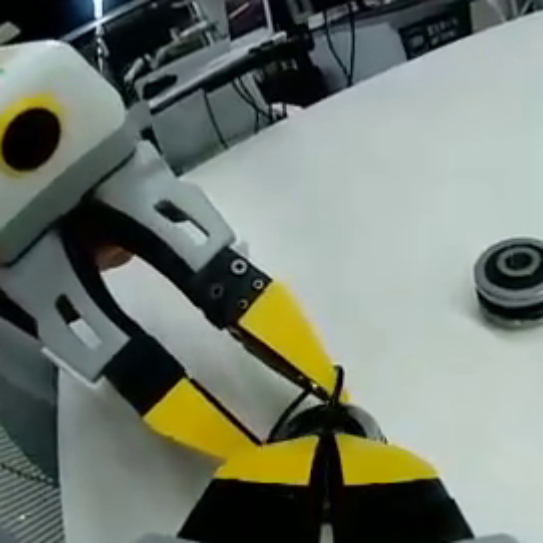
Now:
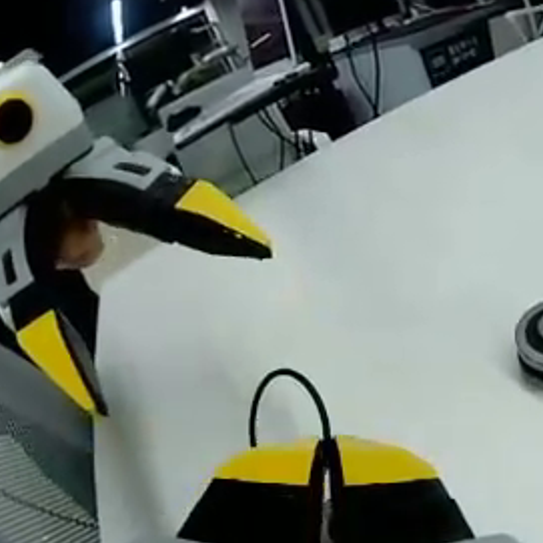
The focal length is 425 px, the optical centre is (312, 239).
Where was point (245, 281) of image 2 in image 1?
hidden
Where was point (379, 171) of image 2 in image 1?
[349, 133]
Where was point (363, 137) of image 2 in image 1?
[337, 103]
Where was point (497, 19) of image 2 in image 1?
[479, 1]
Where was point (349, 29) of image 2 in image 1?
[329, 6]
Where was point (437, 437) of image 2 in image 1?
[394, 373]
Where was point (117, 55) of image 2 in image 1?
[96, 29]
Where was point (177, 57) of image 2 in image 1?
[156, 31]
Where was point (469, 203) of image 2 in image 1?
[435, 160]
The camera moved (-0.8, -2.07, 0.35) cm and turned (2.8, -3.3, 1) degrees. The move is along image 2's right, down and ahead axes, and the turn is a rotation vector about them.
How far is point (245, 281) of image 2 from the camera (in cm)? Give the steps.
In image 1: hidden, so can't triangulate
Estimated depth ≈ 36.2 cm
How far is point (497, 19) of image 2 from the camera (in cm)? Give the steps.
In image 1: (479, 1)
Lens distortion: too large to triangulate
Estimated depth ≈ 192.0 cm
